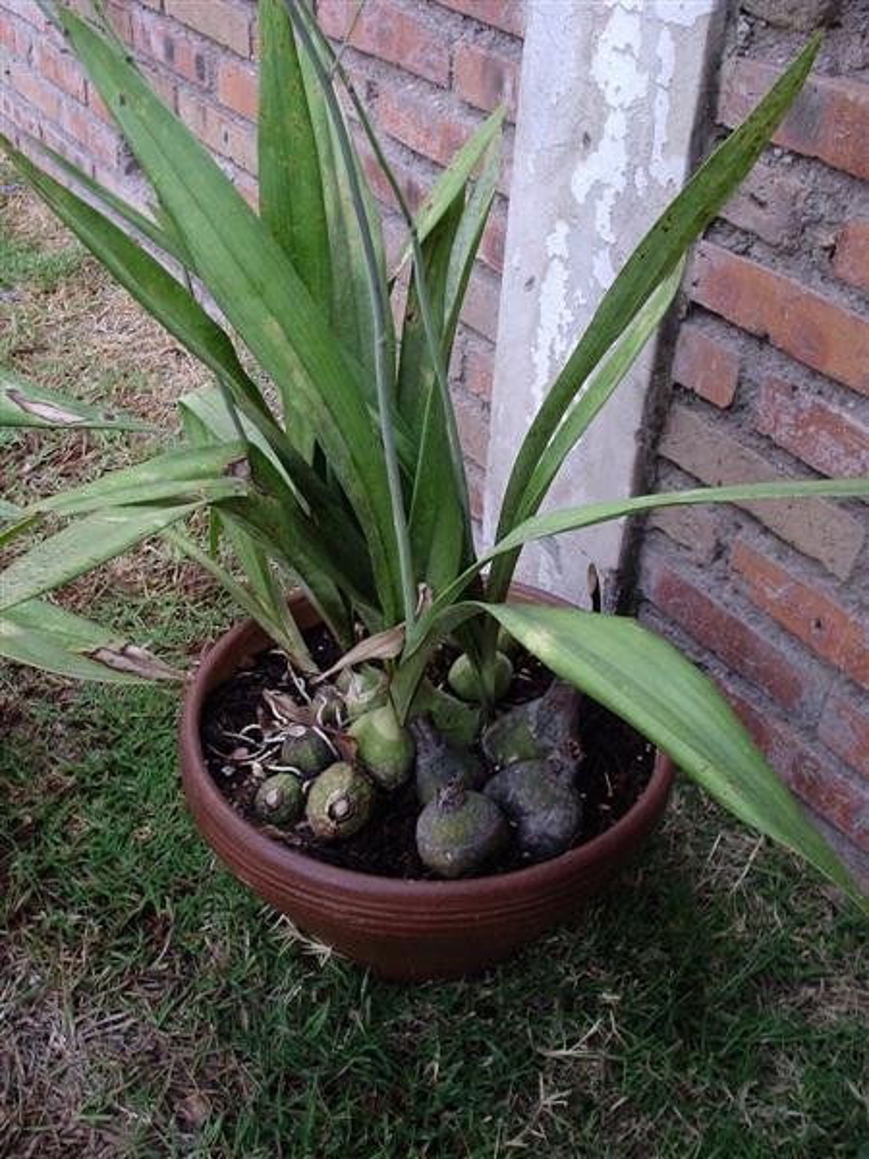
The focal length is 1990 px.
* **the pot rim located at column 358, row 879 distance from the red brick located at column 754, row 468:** 0.48 m
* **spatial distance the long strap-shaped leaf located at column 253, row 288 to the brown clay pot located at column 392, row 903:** 0.43 m
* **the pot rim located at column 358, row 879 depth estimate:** 1.39 m
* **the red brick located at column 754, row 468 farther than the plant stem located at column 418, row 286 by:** 0.32 m
